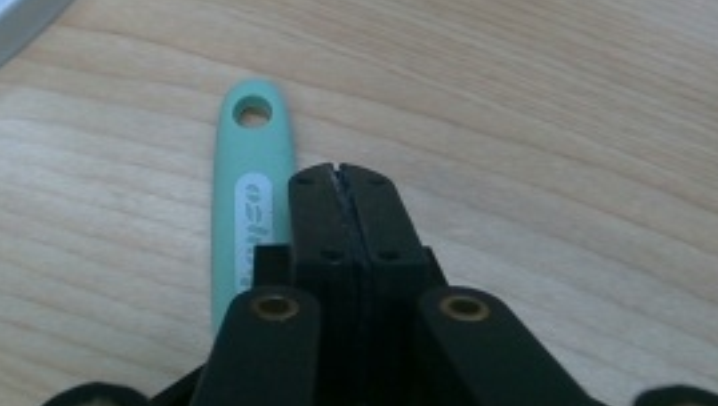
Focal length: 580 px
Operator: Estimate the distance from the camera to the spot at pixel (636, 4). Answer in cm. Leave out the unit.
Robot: 13.9
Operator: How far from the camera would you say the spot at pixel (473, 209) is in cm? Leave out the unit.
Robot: 12.1
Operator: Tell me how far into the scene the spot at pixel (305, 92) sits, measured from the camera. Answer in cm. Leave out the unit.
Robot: 12.5
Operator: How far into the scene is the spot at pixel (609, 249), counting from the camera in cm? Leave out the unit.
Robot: 12.1
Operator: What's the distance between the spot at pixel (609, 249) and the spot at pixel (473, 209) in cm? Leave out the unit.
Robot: 2.7
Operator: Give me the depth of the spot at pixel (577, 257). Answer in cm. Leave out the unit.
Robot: 12.0
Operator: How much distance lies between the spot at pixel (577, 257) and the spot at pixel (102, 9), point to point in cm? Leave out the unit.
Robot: 11.6
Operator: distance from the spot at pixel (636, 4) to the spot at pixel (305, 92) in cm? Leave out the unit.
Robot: 7.9
